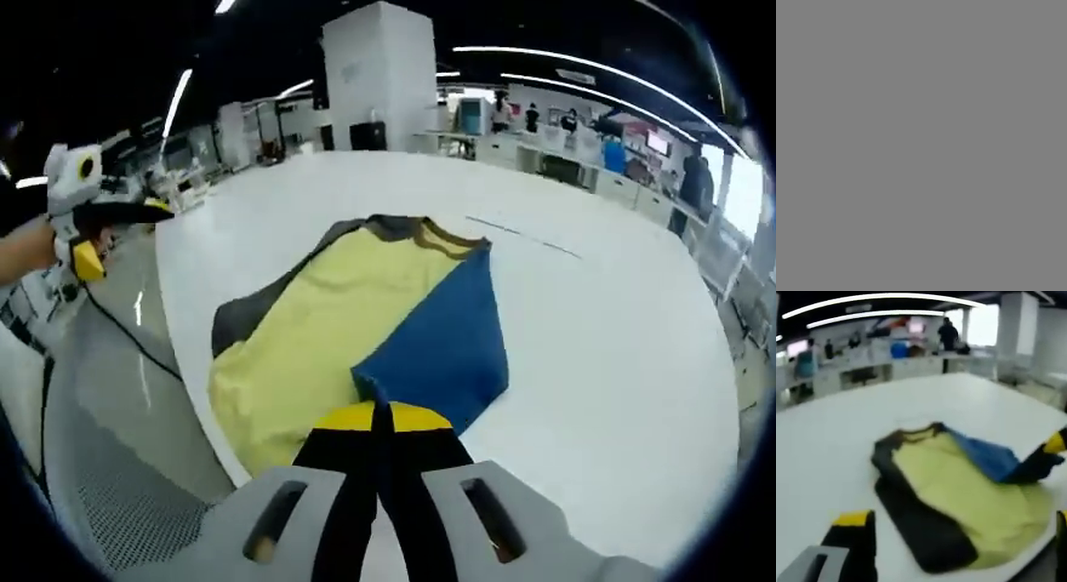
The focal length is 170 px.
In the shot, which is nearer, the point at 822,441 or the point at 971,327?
the point at 822,441

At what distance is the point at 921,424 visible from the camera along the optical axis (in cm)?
59.5

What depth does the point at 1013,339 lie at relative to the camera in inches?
138.70

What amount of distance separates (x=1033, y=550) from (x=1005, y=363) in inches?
155.53

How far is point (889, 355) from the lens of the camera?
2403mm

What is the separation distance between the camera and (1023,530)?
229mm

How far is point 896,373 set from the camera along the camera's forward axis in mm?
2380

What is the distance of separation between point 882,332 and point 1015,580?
22.904ft

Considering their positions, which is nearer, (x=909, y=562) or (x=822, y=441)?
(x=909, y=562)

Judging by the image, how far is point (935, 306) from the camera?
239.06 inches

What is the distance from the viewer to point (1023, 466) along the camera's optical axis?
0.999 feet

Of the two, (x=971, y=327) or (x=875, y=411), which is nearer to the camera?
(x=875, y=411)

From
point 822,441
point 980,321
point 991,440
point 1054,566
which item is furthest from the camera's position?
point 980,321

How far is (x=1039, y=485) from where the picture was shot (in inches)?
12.39

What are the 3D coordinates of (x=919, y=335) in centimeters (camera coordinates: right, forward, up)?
(-21.6, 483.9, 313.1)

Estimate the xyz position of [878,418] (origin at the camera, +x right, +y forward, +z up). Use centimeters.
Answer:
(-16.6, 65.8, 6.8)

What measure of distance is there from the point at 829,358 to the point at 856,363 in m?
4.684

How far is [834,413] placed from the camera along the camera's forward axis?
73.9 centimetres

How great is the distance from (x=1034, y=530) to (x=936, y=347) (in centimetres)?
301.5

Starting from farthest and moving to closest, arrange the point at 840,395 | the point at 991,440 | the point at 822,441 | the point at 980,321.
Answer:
the point at 980,321, the point at 840,395, the point at 822,441, the point at 991,440

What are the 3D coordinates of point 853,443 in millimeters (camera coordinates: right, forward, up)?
(-216, 520, -22)

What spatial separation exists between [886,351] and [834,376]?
0.838m

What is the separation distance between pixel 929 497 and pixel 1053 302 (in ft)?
18.727
